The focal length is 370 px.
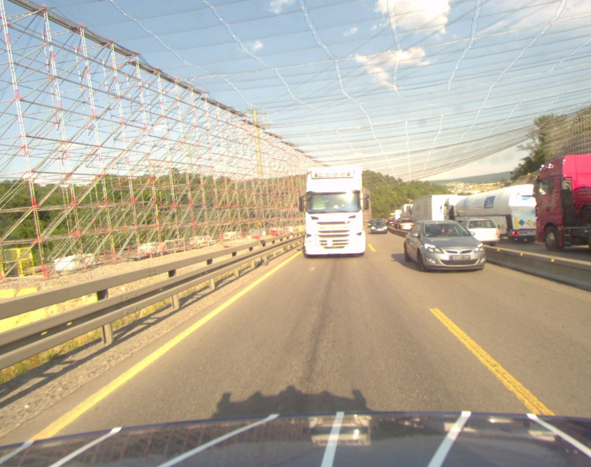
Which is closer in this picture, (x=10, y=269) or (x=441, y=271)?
(x=441, y=271)

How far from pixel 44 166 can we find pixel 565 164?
32261 millimetres

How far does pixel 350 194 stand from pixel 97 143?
66.2ft

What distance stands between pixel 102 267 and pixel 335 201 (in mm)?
18500

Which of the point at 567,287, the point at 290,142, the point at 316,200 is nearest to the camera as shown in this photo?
the point at 567,287

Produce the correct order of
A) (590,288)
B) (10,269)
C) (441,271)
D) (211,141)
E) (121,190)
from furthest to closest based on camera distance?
(211,141)
(121,190)
(10,269)
(441,271)
(590,288)

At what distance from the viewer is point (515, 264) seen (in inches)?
384

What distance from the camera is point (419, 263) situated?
10.8m

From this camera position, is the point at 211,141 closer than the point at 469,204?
No

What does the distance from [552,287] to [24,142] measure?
2630 centimetres

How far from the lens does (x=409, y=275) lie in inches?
409

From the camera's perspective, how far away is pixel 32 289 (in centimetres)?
2114

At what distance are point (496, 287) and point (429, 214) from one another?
106 ft

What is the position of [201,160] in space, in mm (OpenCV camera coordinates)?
(-9344, -7521, 39674)

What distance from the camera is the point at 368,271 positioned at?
38.1ft

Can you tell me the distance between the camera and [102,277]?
21687mm

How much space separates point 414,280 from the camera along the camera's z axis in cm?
941

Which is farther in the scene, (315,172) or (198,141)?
(198,141)

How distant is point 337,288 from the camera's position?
30.0 feet

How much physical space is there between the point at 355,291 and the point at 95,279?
17.4m

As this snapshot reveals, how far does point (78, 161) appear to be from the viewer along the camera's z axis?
111 ft

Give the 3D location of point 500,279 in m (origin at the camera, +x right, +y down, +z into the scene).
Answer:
(5.28, 1.18, 8.91)

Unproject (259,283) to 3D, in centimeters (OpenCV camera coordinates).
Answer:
(-89, 136, 1049)
